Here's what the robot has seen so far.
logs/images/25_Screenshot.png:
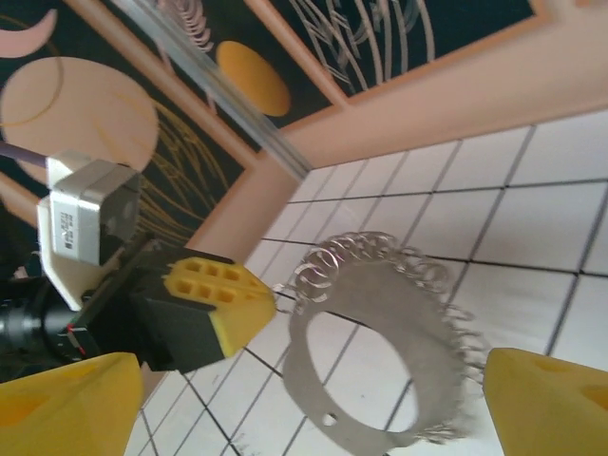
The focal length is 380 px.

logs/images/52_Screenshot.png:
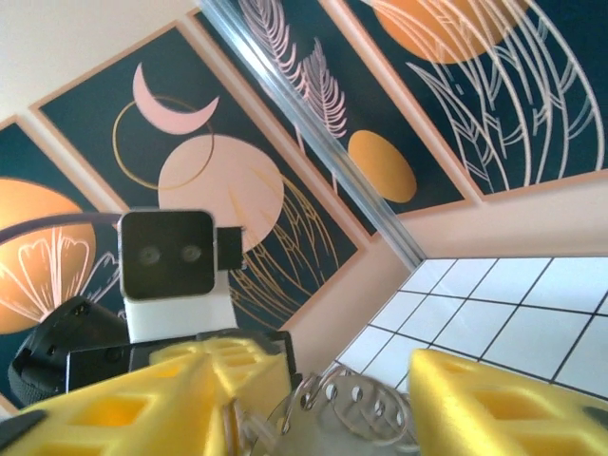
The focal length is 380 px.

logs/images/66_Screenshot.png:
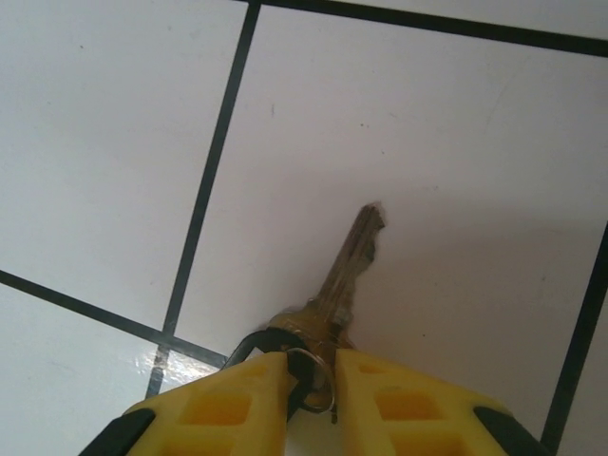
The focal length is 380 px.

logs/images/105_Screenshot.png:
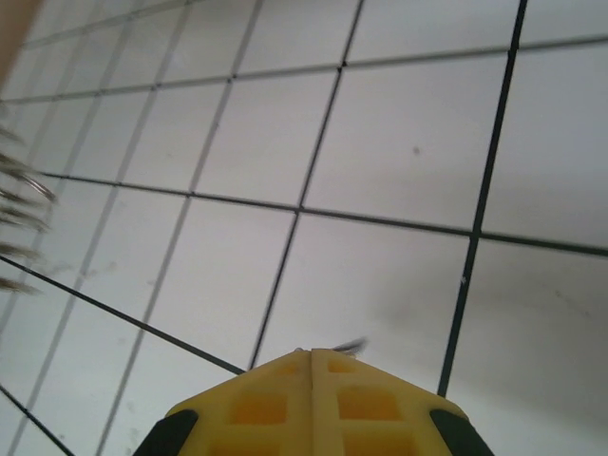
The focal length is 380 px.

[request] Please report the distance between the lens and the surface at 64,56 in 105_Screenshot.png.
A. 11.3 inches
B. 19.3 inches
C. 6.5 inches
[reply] B
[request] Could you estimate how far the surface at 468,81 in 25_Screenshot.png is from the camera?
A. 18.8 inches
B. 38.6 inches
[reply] A
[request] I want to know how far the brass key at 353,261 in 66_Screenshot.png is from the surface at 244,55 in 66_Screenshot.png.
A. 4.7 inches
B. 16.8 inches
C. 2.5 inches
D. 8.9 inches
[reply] C
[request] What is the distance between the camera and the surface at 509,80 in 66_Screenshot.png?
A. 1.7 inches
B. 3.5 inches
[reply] B
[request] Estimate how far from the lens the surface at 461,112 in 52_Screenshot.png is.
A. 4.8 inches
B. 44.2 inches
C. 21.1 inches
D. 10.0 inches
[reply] C
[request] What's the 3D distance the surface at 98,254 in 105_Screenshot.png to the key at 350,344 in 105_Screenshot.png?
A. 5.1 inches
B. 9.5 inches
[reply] B
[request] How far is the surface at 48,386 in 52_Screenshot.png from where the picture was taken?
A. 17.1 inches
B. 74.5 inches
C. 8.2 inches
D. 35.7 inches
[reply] C
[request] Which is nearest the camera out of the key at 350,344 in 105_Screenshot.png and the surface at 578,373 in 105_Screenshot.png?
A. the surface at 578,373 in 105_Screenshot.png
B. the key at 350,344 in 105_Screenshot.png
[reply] A
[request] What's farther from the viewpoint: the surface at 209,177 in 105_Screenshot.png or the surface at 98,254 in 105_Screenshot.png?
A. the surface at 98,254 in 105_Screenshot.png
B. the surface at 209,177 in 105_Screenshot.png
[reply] A
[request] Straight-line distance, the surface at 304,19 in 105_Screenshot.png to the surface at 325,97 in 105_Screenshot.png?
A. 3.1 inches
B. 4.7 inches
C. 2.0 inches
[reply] A
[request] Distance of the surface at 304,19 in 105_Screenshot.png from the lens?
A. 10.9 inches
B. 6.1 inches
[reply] A
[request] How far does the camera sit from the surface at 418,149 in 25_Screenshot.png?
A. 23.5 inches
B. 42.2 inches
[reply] A
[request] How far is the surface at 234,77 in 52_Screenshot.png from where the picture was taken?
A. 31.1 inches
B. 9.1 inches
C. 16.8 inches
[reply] A
